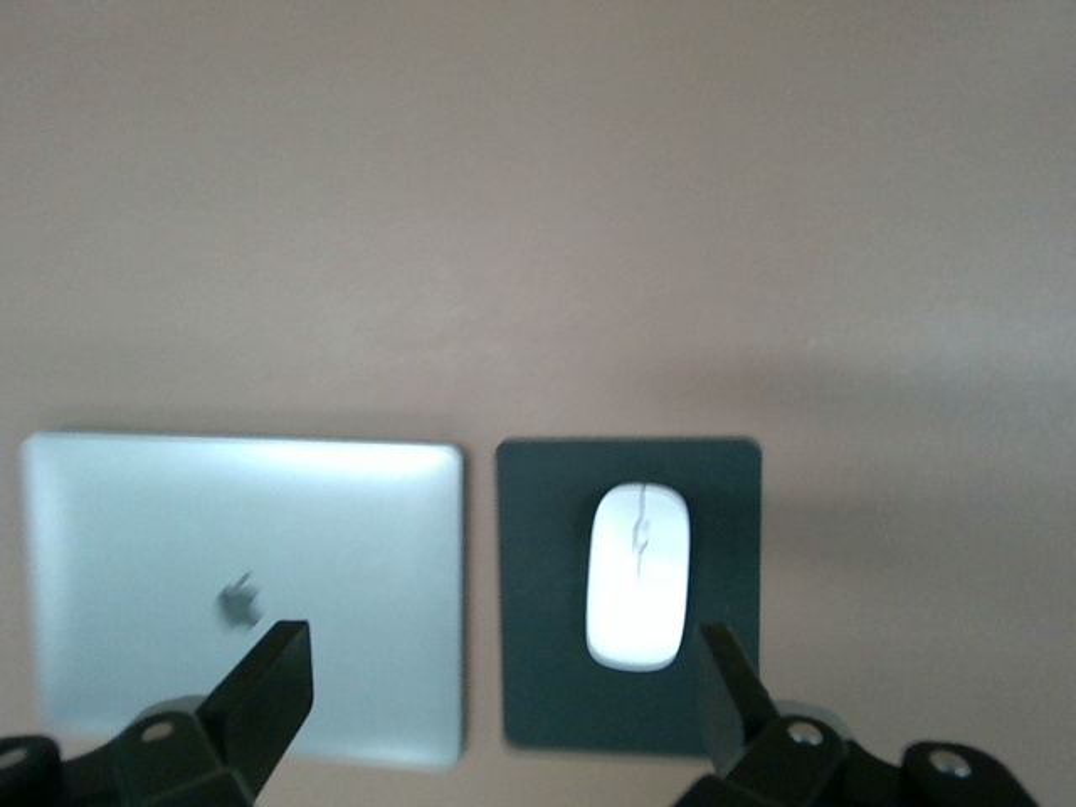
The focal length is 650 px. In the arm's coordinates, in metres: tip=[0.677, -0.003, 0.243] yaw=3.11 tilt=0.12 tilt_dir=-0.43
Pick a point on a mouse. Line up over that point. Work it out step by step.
Mouse: at (641, 533)
Where the gripper would land: (569, 492)
Offset right in the image ≈ 0.044 m
Offset up in the image ≈ -0.024 m
Image right, in the arm's axes = (cos(yaw), sin(yaw)) = (cos(3.11), sin(3.11)) = (-1.000, 0.032)
Image up, in the arm's axes = (-sin(yaw), cos(yaw)) = (-0.032, -1.000)
Move = offset right × image right + offset up × image up = 0.044 × (-1.000, 0.032) + (-0.024) × (-0.032, -1.000) = (-0.043, 0.025) m
Goal = tip + move = (0.677, -0.003) + (-0.043, 0.025) = (0.634, 0.022) m
Length of the move = √((-0.043)² + 0.025²) = 0.050 m
Lined up before moving (within 0.02 m)? 0.050 ≥ 0.02, so no
